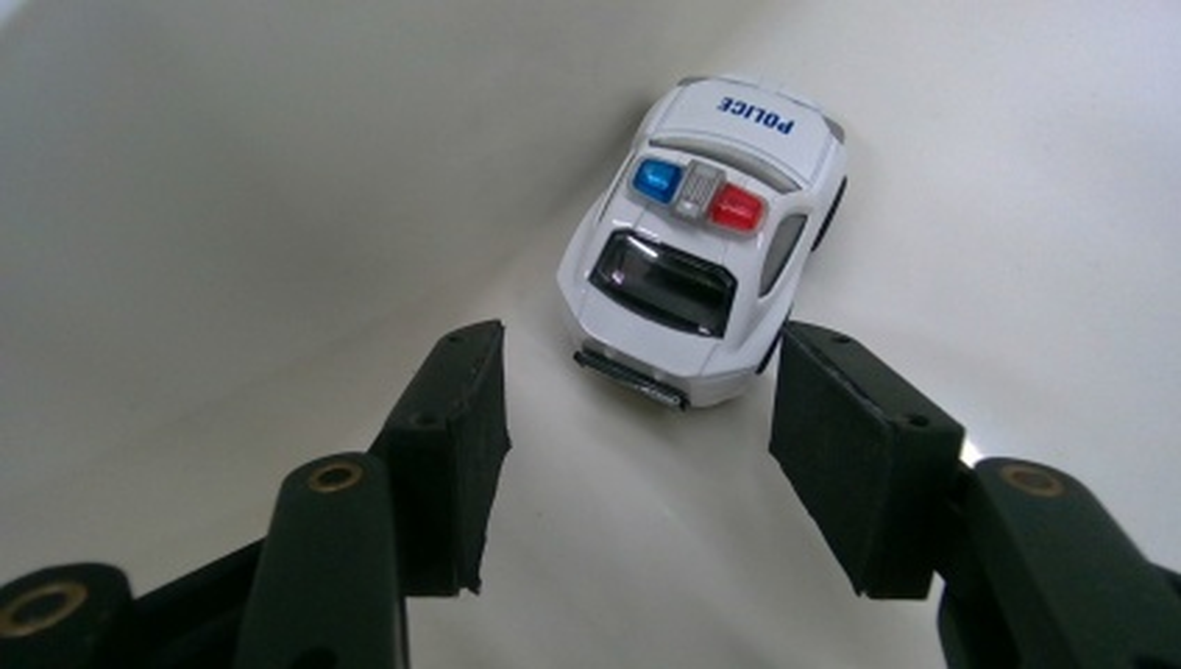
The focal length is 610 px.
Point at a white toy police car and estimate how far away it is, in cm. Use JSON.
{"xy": [706, 263], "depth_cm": 9.4}
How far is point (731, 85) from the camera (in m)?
0.115
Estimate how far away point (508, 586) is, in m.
0.123
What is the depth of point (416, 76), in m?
0.081
